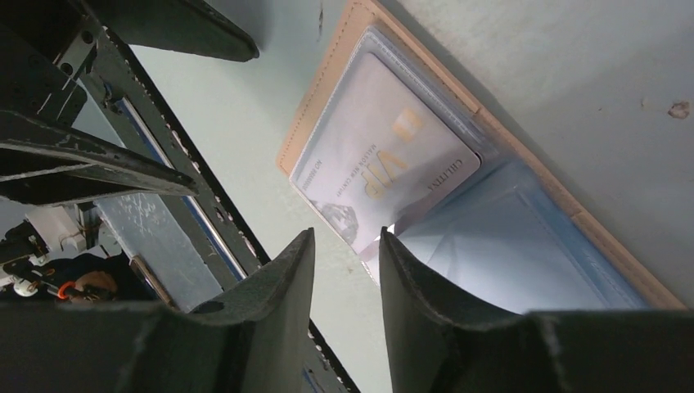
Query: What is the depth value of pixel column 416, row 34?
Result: 11.6 centimetres
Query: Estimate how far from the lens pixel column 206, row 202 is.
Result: 30.0 centimetres
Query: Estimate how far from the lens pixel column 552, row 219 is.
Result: 11.4 centimetres
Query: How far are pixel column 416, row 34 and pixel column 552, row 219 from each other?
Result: 7.5 centimetres
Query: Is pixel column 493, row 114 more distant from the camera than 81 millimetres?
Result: yes
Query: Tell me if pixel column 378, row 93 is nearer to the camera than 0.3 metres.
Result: yes
